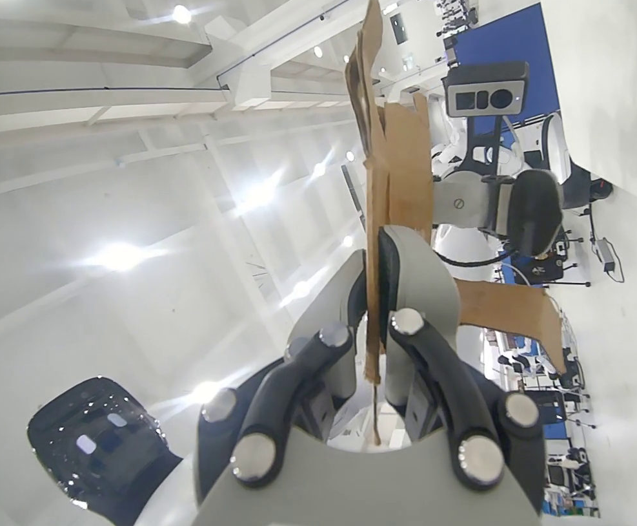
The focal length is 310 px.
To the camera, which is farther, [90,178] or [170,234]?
[170,234]

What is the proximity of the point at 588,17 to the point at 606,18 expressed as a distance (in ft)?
0.195

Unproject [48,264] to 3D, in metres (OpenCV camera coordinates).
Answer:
(-3.070, 0.024, 3.819)

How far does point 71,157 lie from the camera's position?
412.8 centimetres

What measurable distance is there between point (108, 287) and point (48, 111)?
84.25 inches

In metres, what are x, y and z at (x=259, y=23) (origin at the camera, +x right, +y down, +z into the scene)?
(-1.123, -4.545, 5.839)

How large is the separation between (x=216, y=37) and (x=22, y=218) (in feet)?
13.824

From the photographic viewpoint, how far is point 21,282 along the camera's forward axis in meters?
3.611

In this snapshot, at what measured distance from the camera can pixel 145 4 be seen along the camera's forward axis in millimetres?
4538

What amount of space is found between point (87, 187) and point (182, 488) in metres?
4.863

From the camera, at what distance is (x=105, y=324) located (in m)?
4.182

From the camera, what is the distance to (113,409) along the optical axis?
0.563 m

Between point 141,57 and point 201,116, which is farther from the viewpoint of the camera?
point 201,116

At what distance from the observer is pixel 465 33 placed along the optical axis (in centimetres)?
113.8

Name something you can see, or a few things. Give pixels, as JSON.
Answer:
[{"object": "cardboard sheet", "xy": [394, 159]}]

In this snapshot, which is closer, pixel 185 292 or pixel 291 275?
pixel 185 292

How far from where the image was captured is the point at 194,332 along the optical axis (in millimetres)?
5069

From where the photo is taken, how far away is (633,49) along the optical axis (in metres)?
0.238
